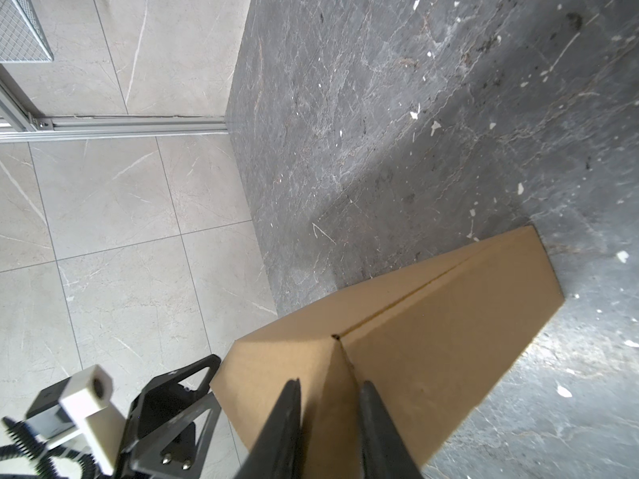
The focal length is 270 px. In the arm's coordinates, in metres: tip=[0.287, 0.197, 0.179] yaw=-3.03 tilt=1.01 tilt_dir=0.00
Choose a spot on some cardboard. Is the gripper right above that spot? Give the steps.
Cardboard: pixel (429, 330)
Spot straight below the gripper: (541, 267)
Offset right in the image ≈ 0.003 m
Offset up in the image ≈ 0.007 m (as if seen from straight overhead; perspective puts the point's pixel below the landing spot)
Image right, in the arm's axes = (cos(yaw), sin(yaw)) = (cos(-3.03), sin(-3.03)) = (-0.994, -0.111)
Image up, in the arm's axes = (-sin(yaw), cos(yaw)) = (0.111, -0.994)
Move = offset right × image right + offset up × image up = 0.003 × (-0.994, -0.111) + 0.007 × (0.111, -0.994) = (-0.002, -0.007) m
Target = tip + move = (0.287, 0.197) + (-0.002, -0.007) = (0.285, 0.190) m
Length of the move = √((-0.002)² + (-0.007)²) = 0.007 m
Lined up (within 0.02 m)? 0.007 < 0.02, so yes
